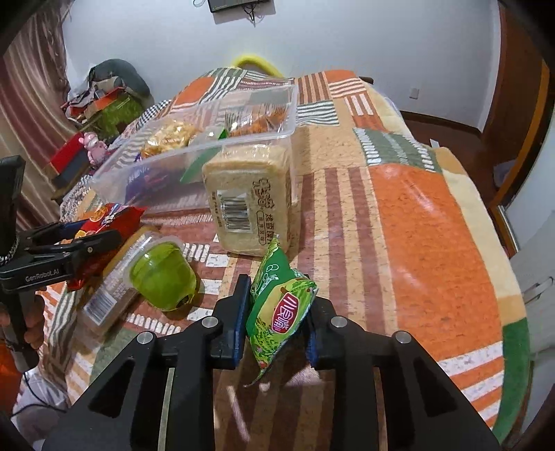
Question: I want to know how far the point at (332, 165) is from the camera. Report lengths in millimeters. Digits only.
Answer: 207

Question: Depth of the point at (429, 174) from the viewer (millimeters)? Digits only.
Answer: 173

Question: Is the point at (317, 244) less than 300 millimetres out from the lens? Answer yes or no.
Answer: Yes

Question: How far from the point at (332, 165) is the point at (329, 358) (millimeters)? Digits only.
Answer: 188

Question: The point at (199, 90) or the point at (194, 208): which one is farther away from the camera?
Answer: point at (199, 90)

Question: what is distance of the point at (329, 358) to the camera
Report lengths in millimeters. Digits only.
Answer: 62

